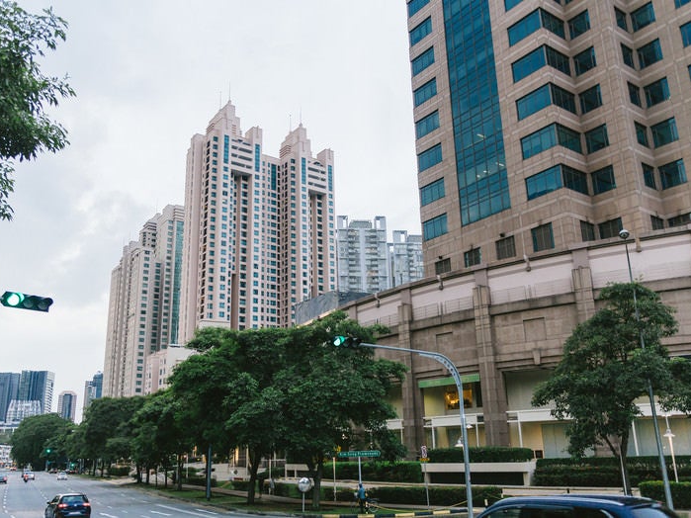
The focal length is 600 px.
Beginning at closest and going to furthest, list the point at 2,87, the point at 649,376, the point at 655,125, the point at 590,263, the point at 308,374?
the point at 2,87
the point at 649,376
the point at 308,374
the point at 590,263
the point at 655,125

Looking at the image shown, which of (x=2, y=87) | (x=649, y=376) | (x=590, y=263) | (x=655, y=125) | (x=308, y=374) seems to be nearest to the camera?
(x=2, y=87)

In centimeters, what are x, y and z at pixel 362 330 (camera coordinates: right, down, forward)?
(104, 447, 3747)

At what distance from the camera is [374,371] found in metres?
37.2

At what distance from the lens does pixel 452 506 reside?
34446mm

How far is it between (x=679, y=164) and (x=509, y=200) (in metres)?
14.7

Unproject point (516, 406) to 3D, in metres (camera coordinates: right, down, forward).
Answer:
(13.84, 11.97, 48.95)

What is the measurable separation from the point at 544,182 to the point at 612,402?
3275cm

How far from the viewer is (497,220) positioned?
58.2 m

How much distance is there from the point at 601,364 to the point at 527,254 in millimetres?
23598

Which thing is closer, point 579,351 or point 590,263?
point 579,351

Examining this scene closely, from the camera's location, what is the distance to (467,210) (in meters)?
61.3

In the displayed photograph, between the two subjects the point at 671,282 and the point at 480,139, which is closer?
the point at 671,282

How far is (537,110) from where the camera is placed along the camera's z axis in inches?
2238

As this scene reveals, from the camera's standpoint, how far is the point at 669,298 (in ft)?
136

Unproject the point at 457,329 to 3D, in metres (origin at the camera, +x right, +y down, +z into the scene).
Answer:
(9.37, 5.94, 50.67)

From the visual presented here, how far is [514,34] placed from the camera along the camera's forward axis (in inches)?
2375

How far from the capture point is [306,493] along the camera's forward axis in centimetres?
4626

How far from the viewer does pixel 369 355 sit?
38.6 metres

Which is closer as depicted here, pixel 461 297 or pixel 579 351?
pixel 579 351

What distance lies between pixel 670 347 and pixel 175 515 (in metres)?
33.4

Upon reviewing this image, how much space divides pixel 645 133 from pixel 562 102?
314 inches

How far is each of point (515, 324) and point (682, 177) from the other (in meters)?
21.4
